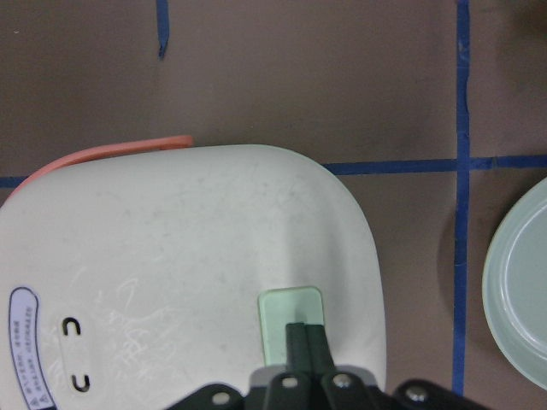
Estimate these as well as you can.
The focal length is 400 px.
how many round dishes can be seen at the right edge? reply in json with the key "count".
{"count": 1}
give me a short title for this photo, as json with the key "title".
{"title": "robot gripper at a kitchen appliance"}
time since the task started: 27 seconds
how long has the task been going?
it's been going for 27 seconds.
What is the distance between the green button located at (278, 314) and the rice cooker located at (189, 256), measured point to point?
In the real scene, the green button located at (278, 314) and the rice cooker located at (189, 256) are separated by 4.3 cm, point to point.
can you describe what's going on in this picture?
a white appliance with a rounded lid, which looks like a rice cooker, sits on a brown surface marked with blue tape. a black gripper reaches in from the bottom near a pale green button on the lid, and part of a pale round dish shows at the right edge.
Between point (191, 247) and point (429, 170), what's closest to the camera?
When point (191, 247) and point (429, 170) are compared by distance to the camera, the closer is point (191, 247).
